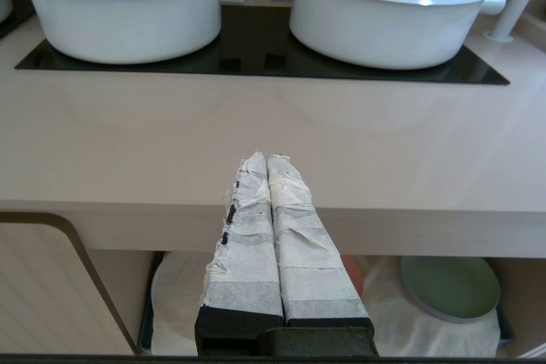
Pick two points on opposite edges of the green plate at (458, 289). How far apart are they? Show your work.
Real size ≈ 20.3 cm
Endpoints: (404, 288), (500, 291)
Size in pixels = √((500 - 404)² + (291 - 288)²) = 96 px
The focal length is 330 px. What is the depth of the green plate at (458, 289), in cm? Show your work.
Distance from the camera = focal length · real size / size in pixels = 330 · 20.3 / 96 = 69.8 cm
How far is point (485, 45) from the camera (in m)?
0.660
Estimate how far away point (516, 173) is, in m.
0.386
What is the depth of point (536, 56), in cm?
62.9
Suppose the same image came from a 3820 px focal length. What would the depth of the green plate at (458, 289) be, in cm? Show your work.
Distance from the camera = focal length · real size / size in pixels = 3820 · 20.3 / 96 = 807.8 cm
